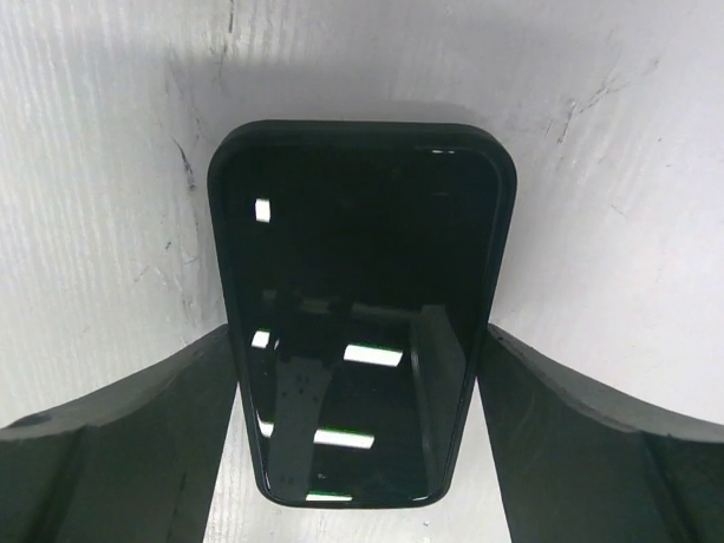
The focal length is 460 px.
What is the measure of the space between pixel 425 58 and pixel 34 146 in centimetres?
10.5

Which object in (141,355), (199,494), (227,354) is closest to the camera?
(199,494)

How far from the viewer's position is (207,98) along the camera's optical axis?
0.12 meters

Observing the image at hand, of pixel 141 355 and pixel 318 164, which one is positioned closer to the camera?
pixel 318 164

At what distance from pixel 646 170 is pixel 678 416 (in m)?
0.08

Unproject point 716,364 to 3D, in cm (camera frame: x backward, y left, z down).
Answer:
(-17.3, -13.5, 3.5)

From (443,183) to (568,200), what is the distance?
4.5 cm

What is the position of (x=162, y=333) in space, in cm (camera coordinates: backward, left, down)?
(-15.5, 6.8, 2.1)

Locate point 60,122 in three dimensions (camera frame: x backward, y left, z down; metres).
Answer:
(-0.119, 0.078, -0.039)

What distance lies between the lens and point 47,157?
0.12 meters

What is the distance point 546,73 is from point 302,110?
6.3 centimetres

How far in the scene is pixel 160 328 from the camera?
0.15 meters

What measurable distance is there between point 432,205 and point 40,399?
0.523 feet

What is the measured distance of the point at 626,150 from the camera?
0.426 feet

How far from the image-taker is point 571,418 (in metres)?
0.08

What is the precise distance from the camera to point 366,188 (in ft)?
0.38

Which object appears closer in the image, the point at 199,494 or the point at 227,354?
the point at 199,494

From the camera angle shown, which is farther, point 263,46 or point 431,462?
point 431,462

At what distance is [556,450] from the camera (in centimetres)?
8.7

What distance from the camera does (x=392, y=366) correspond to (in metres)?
0.15

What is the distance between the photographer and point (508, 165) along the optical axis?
118mm

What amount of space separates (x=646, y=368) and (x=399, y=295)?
109mm

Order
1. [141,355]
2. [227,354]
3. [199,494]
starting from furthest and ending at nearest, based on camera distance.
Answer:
[141,355]
[227,354]
[199,494]
